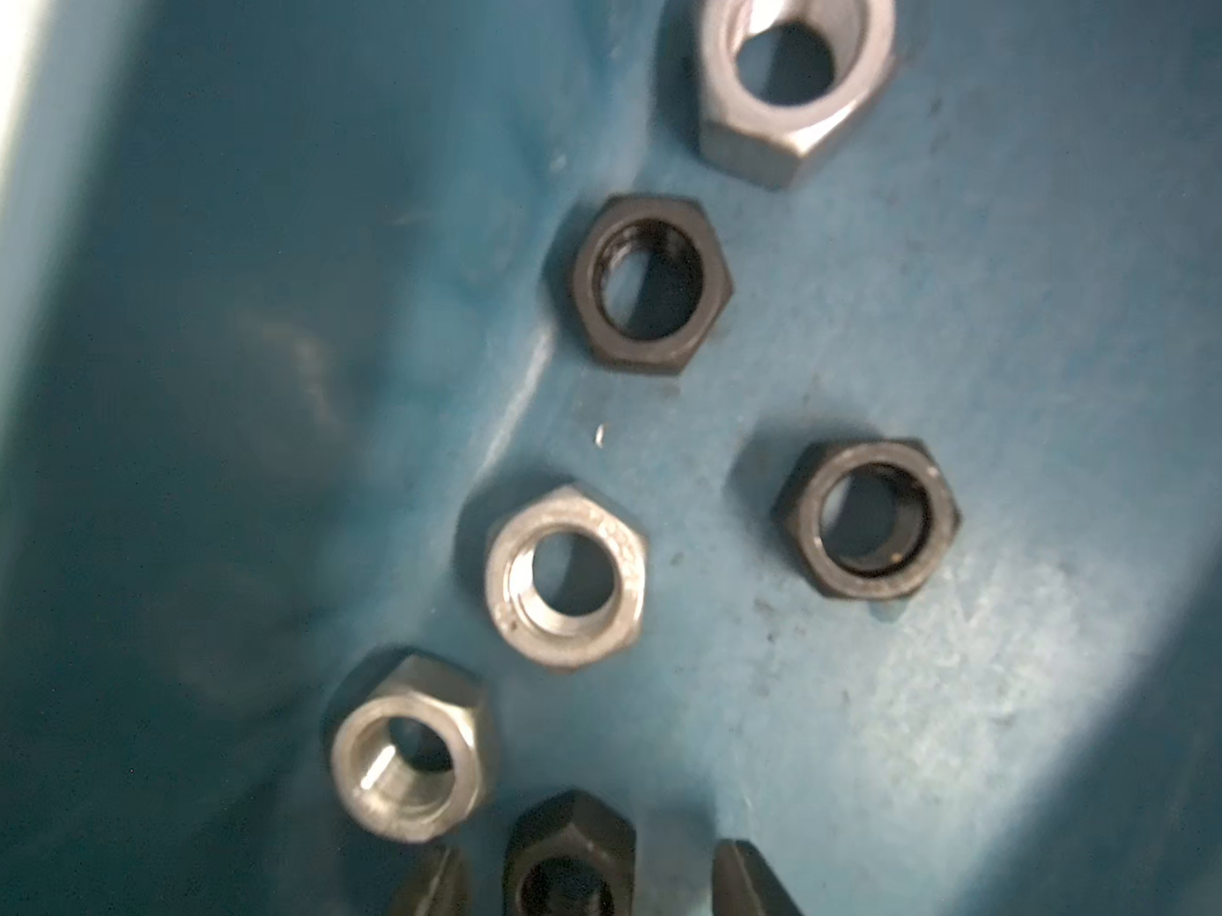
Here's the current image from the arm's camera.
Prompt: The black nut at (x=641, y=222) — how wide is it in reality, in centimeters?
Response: 2 centimeters

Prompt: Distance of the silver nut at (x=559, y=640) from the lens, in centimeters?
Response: 9 centimeters

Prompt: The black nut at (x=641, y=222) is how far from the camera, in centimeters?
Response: 8 centimeters

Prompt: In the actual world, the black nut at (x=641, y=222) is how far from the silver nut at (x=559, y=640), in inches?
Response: 2 inches

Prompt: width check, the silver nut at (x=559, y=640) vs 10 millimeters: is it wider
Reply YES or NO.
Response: YES

